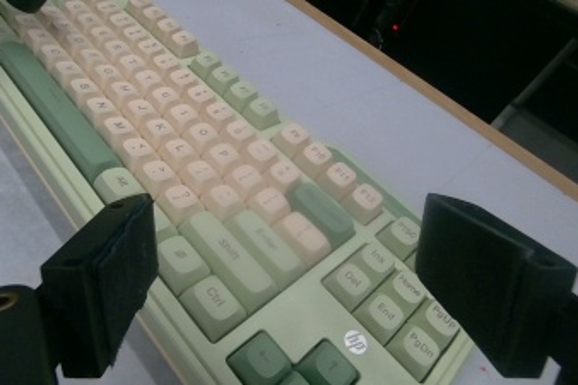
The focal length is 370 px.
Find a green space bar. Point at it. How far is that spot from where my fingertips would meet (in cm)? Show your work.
Where the fingertips would meet: at (286, 226), depth ≈ 11.2 cm
Green space bar: at (88, 149), depth ≈ 17.9 cm
Ahead = object depth - fingertip depth = 17.9 - 11.2 = 6.7 cm
Right of the fingertips ≈ -9.1 cm
Down from the fingertips ≈ -3.3 cm
Straight-line distance = √(ahead² + right² + down²) = √(6.7² + (-9.1)² + (-3.3)²) = 11.8 cm
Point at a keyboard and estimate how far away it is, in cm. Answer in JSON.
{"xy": [294, 320], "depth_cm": 15.5}
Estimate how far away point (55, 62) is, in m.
0.22
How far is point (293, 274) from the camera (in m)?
0.17
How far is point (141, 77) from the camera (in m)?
0.23
